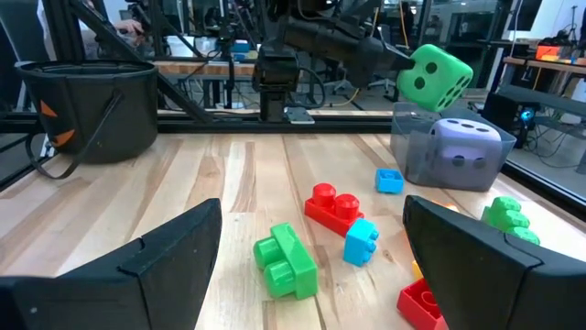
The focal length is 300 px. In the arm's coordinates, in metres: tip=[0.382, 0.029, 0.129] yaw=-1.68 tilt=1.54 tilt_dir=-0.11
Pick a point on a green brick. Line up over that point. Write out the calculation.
Green brick: at (284, 259)
Spot straight below the gripper: below the picture
Error right in the picture: about -0.017 m
Error up in the picture: about 0.109 m
Picture right, in the arm's axes = (cos(yaw), sin(yaw)) = (cos(-1.68), sin(-1.68)) = (-0.109, -0.994)
Picture up, in the arm's axes = (-sin(yaw), cos(yaw)) = (0.994, -0.109)
Move = error right * picture right + error up * picture up = -0.017 * (-0.109, -0.994) + 0.109 * (0.994, -0.109) = (0.110, 0.005) m
Goal = tip + move = (0.382, 0.029) + (0.110, 0.005) = (0.492, 0.034) m
Length of the move = sqrt(0.110^2 + 0.005^2) = 0.110 m
Lined up to begin with (within 0.02 m)? 0.110 >= 0.02, so no
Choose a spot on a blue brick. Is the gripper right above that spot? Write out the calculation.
Blue brick: at (361, 236)
Spot straight below the gripper: below the picture
Error right in the picture: about 0.054 m
Error up in the picture: about 0.137 m
Picture right, in the arm's axes = (cos(yaw), sin(yaw)) = (cos(-1.68), sin(-1.68)) = (-0.109, -0.994)
Picture up, in the arm's axes = (-sin(yaw), cos(yaw)) = (0.994, -0.109)
Move = error right * picture right + error up * picture up = 0.054 * (-0.109, -0.994) + 0.137 * (0.994, -0.109) = (0.130, -0.069) m
Goal = tip + move = (0.382, 0.029) + (0.130, -0.069) = (0.512, -0.040) m
Length of the move = sqrt(0.130^2 + (-0.069)^2) = 0.147 m
Lined up (within 0.02 m)? 0.147 >= 0.02, so no
